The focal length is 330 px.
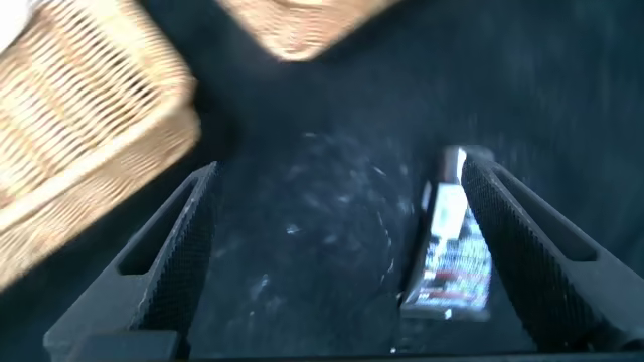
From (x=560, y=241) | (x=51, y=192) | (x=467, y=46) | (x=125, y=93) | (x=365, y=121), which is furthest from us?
(x=467, y=46)

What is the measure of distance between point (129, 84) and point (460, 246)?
26.7cm

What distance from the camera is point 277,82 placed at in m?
0.267

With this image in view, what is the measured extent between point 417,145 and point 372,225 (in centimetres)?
8.4

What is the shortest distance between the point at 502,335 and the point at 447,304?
0.187 feet

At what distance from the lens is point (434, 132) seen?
28.9 cm

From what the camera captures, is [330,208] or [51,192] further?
[330,208]

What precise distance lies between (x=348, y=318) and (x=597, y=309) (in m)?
0.186

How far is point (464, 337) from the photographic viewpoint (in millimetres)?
247

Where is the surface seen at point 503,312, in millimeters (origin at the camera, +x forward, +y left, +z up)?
(259, -151, -107)

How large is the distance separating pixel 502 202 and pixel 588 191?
11.85 inches

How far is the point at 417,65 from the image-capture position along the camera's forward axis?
0.303 metres

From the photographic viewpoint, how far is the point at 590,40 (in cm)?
36.8

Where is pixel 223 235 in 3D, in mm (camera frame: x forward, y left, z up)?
(228, 64, -39)

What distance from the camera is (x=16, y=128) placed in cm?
20.9

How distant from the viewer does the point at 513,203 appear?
0.302ft

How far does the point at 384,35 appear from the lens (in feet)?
0.997

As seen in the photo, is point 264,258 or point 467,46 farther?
point 467,46

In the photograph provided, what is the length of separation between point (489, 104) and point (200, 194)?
0.996ft

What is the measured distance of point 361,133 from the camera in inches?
10.74

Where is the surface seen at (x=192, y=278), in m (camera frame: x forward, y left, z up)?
(0.092, 0.035, -0.028)

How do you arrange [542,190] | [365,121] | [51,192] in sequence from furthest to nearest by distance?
[542,190]
[365,121]
[51,192]

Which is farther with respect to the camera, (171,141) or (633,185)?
(633,185)
